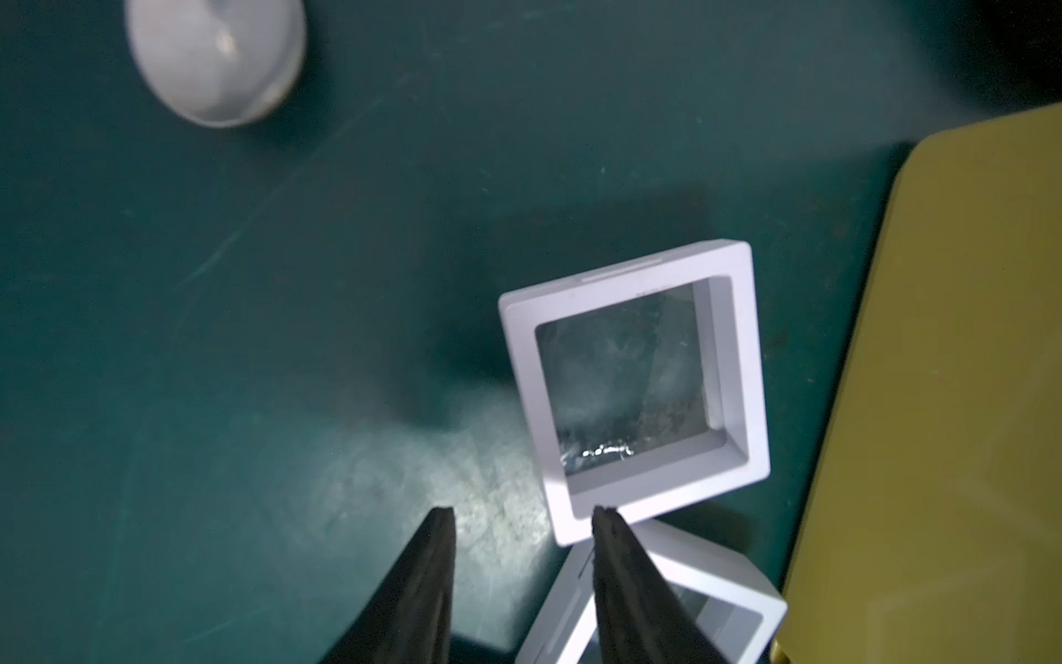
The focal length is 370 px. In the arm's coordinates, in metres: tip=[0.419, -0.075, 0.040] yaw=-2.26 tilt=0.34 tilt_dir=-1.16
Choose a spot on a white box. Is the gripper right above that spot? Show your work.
White box: pixel (695, 468)
Where the gripper would land: (514, 477)
Offset right in the image: about 0.053 m
Offset up in the image: about 0.006 m
Image right, in the arm's axes = (cos(yaw), sin(yaw)) = (cos(-2.26), sin(-2.26)) = (-0.636, -0.772)
Image up, in the arm's axes = (-sin(yaw), cos(yaw)) = (0.772, -0.636)
Move = offset right * image right + offset up * image up = 0.053 * (-0.636, -0.772) + 0.006 * (0.772, -0.636) = (-0.029, -0.045) m
New position = tip + move = (0.419, -0.075) + (-0.029, -0.045) = (0.390, -0.120) m
Length of the move = sqrt((-0.029)^2 + (-0.045)^2) = 0.054 m
Lined up (within 0.02 m)? 0.054 >= 0.02, so no
